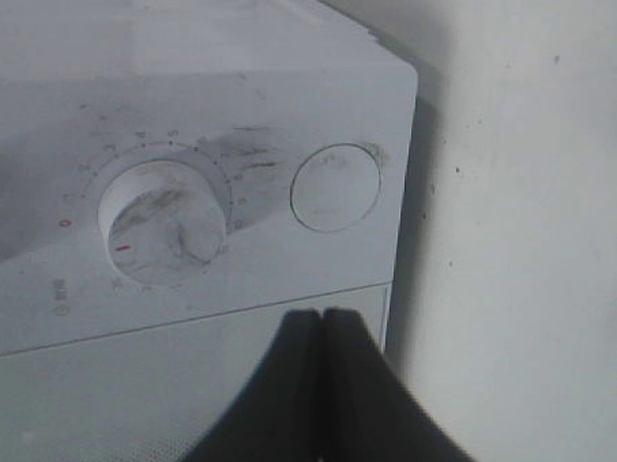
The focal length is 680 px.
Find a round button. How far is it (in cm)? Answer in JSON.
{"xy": [335, 188], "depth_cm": 24.5}
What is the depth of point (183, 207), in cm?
20.6
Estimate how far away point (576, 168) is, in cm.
19.7
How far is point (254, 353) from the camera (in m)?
0.265
